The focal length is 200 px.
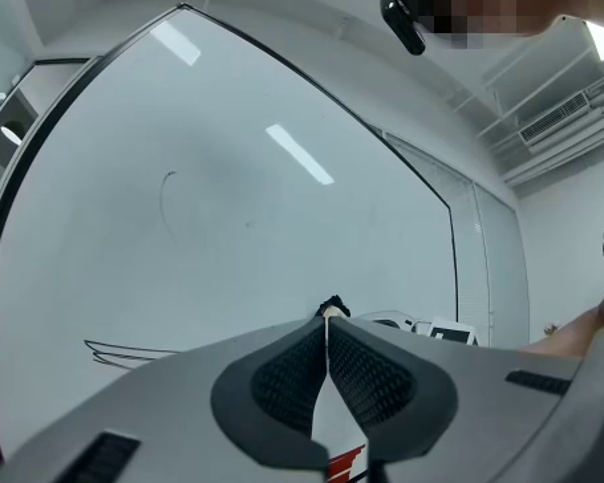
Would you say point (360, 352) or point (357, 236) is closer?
point (360, 352)

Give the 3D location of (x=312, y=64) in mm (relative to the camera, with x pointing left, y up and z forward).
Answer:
(-48, 1366, 1213)

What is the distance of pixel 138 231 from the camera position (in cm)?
19.6

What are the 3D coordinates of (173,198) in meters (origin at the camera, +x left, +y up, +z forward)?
(0.156, 0.049, 0.220)

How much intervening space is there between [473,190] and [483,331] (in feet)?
4.198

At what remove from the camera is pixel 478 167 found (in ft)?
5.429

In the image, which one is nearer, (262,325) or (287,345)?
(287,345)

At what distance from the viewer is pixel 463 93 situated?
1.526 meters

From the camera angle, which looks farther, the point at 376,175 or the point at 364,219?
the point at 376,175

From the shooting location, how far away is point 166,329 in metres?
0.198

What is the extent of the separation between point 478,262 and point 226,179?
1812 millimetres

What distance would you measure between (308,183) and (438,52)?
2410 mm

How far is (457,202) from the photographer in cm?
135.6

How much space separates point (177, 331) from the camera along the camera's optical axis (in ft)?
0.668

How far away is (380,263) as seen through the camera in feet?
1.366

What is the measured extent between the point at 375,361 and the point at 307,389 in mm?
40

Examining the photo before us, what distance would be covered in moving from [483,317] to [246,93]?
1894 millimetres

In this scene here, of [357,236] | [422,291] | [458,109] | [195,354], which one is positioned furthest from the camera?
[458,109]

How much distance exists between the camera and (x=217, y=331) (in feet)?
0.748

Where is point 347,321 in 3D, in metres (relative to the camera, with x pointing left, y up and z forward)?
(-0.023, -0.043, 0.101)

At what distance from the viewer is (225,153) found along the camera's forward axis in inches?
10.34

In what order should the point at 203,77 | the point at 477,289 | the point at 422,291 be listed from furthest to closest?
the point at 477,289 > the point at 422,291 > the point at 203,77

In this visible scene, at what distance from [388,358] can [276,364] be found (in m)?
0.042
